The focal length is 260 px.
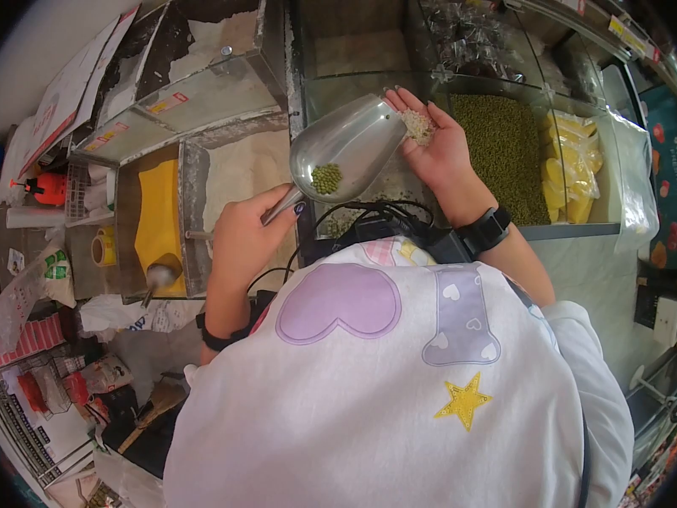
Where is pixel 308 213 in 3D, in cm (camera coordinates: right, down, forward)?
(-5.4, -7.3, 46.6)

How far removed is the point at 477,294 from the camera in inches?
6.09

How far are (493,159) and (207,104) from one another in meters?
0.649

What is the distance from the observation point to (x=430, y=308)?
156 mm

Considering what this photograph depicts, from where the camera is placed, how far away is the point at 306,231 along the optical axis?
1.528 ft

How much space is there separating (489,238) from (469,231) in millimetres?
24

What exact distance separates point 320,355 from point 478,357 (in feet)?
0.312

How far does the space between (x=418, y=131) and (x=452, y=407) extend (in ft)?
0.967

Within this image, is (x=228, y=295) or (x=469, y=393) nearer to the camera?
(x=469, y=393)

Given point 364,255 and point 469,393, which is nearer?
point 469,393

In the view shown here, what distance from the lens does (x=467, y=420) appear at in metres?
0.113

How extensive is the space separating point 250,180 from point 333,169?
39.2 cm

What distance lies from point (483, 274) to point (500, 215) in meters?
0.120

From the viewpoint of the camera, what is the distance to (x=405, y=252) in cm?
26.0

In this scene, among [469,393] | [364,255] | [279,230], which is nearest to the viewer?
[469,393]

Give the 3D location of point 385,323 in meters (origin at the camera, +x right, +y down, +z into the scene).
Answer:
(0.029, 0.043, 0.154)

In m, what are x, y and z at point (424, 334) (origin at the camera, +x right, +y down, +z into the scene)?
(0.053, 0.049, 0.149)

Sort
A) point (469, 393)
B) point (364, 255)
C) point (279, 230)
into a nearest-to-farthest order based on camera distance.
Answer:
point (469, 393) < point (364, 255) < point (279, 230)

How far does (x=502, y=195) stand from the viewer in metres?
0.524

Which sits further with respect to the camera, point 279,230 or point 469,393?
point 279,230

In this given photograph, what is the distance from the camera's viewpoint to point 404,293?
0.163 meters

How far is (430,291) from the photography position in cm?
16.1

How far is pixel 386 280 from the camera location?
17.0 centimetres
